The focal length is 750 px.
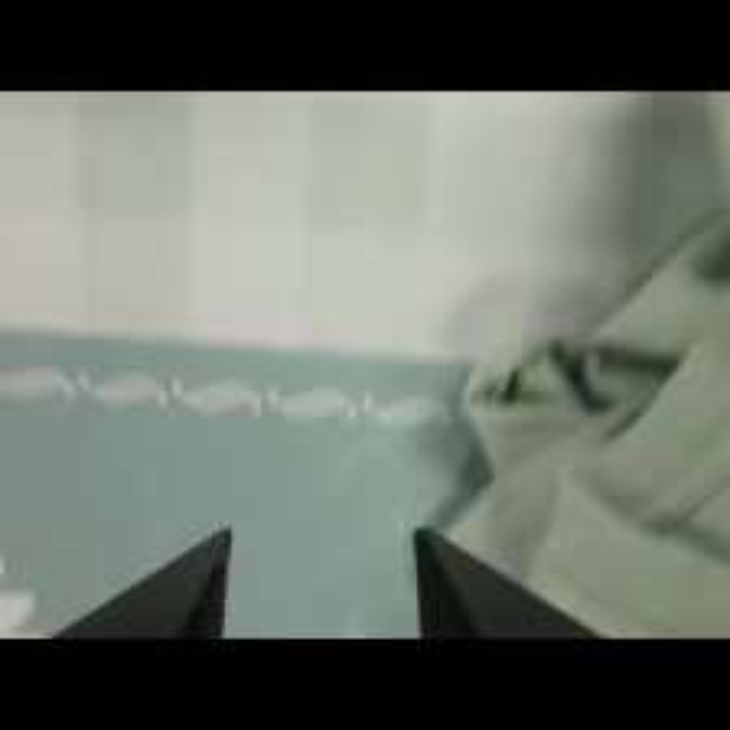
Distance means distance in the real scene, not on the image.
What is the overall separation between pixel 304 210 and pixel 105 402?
0.10 meters

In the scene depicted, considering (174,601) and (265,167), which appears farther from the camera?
(265,167)

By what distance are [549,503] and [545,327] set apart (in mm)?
67

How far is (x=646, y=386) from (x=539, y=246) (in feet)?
0.22

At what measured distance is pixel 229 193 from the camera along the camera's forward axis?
26.3cm

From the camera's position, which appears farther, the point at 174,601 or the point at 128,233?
the point at 128,233

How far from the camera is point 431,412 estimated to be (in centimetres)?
28.3

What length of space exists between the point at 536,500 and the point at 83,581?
7.29 inches

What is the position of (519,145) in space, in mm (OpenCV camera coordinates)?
(69, -89, 255)

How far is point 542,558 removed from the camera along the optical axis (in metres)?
0.29

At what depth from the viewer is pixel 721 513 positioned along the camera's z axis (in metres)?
0.28

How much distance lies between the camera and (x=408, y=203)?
26.2cm

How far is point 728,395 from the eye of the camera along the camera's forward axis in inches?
10.61

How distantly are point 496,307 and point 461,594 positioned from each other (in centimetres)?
14.4

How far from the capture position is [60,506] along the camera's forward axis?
0.30 meters

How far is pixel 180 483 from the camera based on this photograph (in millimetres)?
295

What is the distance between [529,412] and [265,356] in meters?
0.10

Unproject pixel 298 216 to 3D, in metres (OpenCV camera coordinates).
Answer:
(-0.007, -0.067, 0.264)

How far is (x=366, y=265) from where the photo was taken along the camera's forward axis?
26.8 centimetres

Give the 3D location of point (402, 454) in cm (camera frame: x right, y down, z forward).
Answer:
(3.3, 1.9, 28.8)
